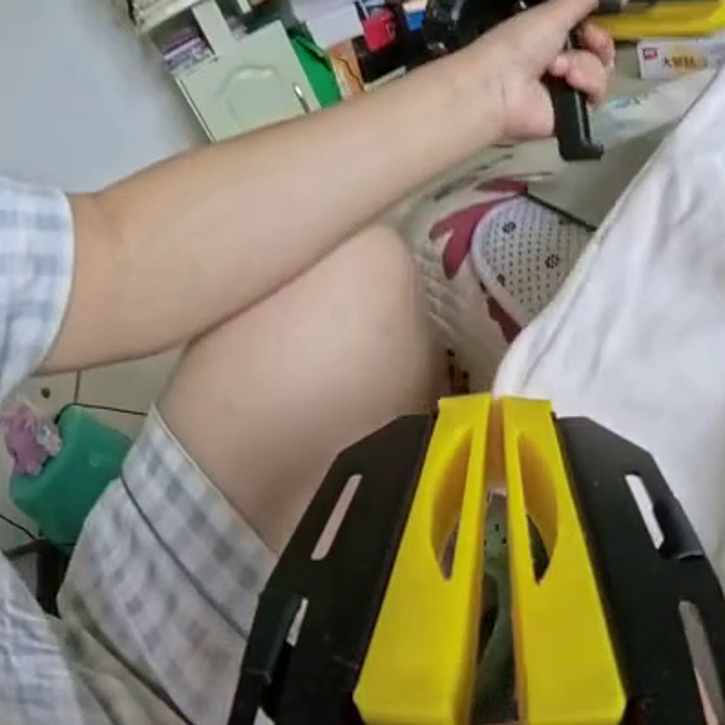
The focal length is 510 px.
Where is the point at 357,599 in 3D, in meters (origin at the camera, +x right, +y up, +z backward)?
(-0.002, -0.035, -0.073)

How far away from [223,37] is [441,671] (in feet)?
7.977

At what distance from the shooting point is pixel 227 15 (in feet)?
6.375

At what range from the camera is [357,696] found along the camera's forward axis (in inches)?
2.32

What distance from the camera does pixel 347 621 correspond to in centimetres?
6.9

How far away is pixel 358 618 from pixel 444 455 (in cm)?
3.8

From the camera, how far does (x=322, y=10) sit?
2096 millimetres

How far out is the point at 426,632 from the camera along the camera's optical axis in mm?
65

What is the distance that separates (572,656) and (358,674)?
0.029m

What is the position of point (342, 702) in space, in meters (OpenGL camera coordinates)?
(-0.005, -0.044, -0.059)

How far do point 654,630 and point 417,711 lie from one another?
3.5 centimetres

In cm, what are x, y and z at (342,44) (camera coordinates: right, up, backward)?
(-16.5, 148.7, -222.4)

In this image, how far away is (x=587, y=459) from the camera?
90 mm

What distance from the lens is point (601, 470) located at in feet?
0.281

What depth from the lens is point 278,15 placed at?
2.040 metres

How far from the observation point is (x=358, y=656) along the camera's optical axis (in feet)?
0.210
